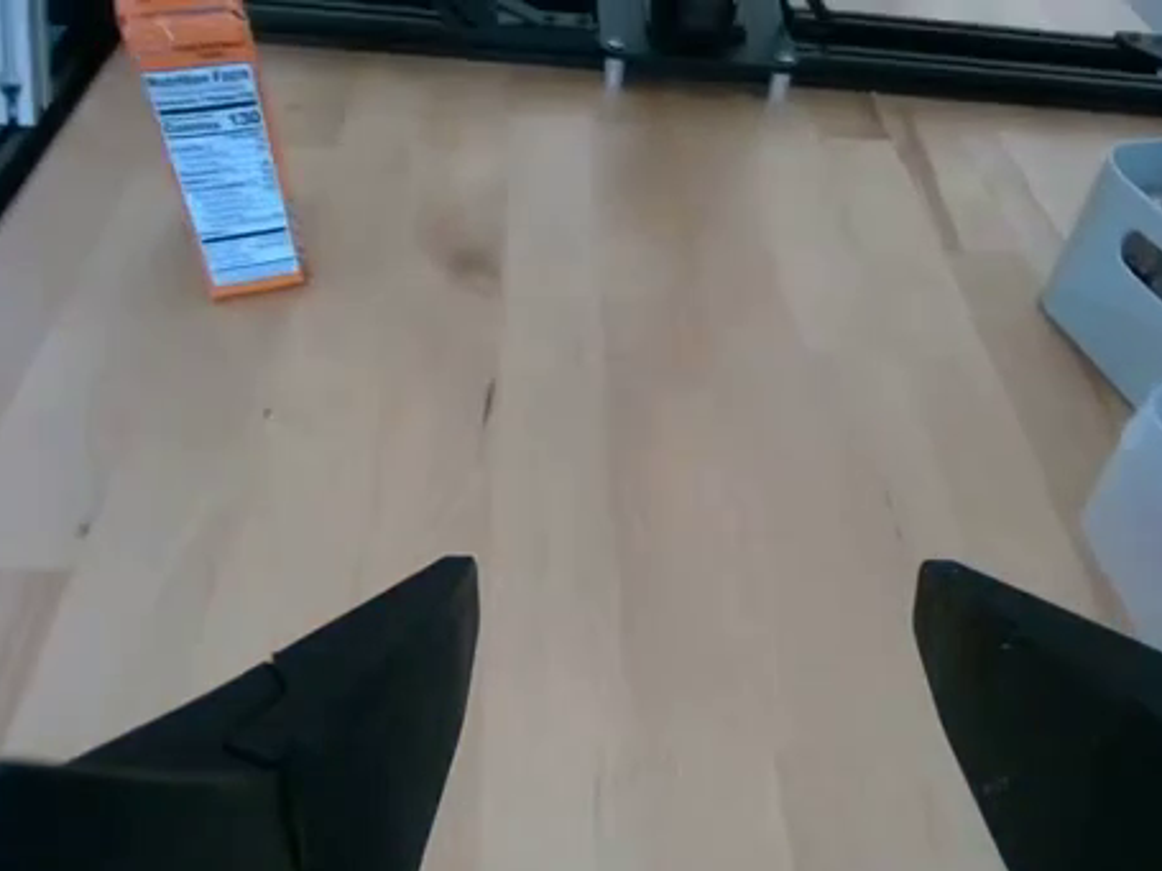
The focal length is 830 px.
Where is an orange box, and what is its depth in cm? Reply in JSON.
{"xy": [190, 42], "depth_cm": 28.4}
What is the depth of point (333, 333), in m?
0.364
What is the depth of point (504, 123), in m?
0.482
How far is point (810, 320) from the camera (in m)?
0.406
